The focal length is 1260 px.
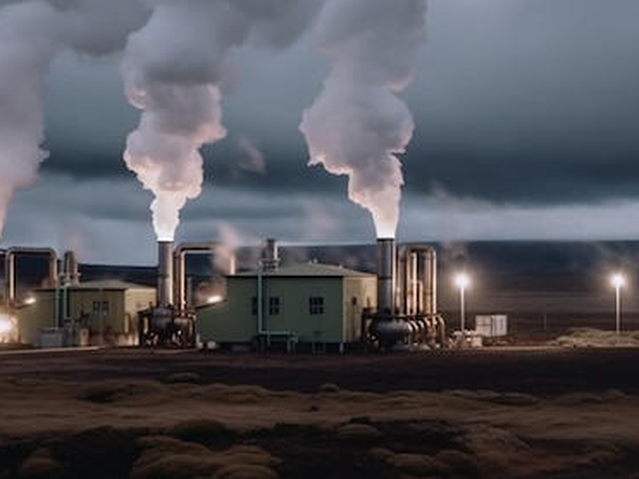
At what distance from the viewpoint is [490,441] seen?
3456 centimetres

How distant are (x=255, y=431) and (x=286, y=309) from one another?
38.3m

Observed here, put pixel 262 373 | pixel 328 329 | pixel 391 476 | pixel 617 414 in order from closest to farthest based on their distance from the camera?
pixel 391 476
pixel 617 414
pixel 262 373
pixel 328 329

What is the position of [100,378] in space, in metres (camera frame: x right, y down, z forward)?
(-10.15, 6.44, 58.26)

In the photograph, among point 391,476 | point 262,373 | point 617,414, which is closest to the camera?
point 391,476

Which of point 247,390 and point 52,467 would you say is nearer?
point 52,467

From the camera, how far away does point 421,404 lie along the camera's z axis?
46.1m

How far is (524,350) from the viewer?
74.4m

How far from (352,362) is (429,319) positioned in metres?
14.1

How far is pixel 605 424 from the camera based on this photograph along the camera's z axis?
40.0m

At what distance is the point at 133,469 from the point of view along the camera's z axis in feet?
102

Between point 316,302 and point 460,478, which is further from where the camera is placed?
point 316,302

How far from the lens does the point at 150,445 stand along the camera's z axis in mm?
34492

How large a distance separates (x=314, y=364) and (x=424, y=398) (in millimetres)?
19043

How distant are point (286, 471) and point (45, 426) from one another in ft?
40.2

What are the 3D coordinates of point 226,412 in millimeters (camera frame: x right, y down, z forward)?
(-3253, 6059, 44044)

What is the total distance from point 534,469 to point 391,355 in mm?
39094

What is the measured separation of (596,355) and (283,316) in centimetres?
1908

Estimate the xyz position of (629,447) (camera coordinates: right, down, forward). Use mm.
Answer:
(8623, 5781, 35425)

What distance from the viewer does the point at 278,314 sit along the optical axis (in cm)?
7682

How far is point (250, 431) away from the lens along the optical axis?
3831 centimetres

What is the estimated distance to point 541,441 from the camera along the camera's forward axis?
36.7 meters

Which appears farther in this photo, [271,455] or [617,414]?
[617,414]
